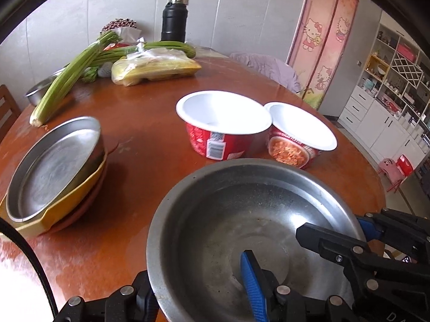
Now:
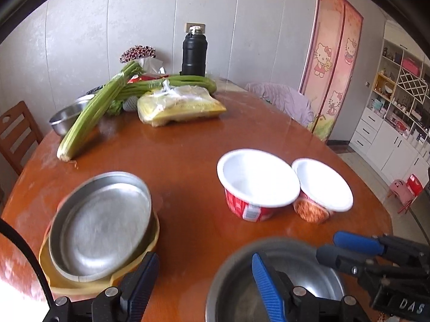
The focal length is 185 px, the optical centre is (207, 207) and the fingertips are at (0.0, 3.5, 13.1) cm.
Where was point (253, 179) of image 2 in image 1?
[219, 115]
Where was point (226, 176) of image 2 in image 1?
[187, 111]
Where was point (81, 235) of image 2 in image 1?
[38, 183]
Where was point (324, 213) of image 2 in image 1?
[303, 154]
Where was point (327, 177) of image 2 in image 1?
[307, 123]
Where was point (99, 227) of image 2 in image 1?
[53, 173]
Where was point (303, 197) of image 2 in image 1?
[278, 135]
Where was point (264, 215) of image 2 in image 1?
[232, 154]
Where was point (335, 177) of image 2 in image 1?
[316, 123]
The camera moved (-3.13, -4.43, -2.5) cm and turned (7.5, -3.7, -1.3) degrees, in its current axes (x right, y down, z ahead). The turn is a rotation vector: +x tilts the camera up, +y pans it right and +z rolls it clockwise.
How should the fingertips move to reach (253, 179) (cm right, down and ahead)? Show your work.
Same point in image 1: (219, 115)
Lens distortion: too large to triangulate
Estimated depth ≈ 27.3 cm
Right of the camera ≈ 7.0 cm
Down from the camera ≈ -4.2 cm
Offset = (right, down, depth) - fingertips = (7.0, -4.2, 27.3) - (0.0, 3.5, 13.1) = (7.0, -7.7, 14.2) cm
Between the fingers? no
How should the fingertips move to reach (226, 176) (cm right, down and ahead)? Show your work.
Same point in image 1: (187, 111)
Lens distortion: too large to triangulate
Estimated depth ≈ 23.6 cm
Right of the camera ≈ 2.6 cm
Down from the camera ≈ -4.0 cm
Offset = (right, down, depth) - fingertips = (2.6, -4.0, 23.6) - (0.0, 3.5, 13.1) = (2.6, -7.5, 10.5) cm
Between the fingers? no
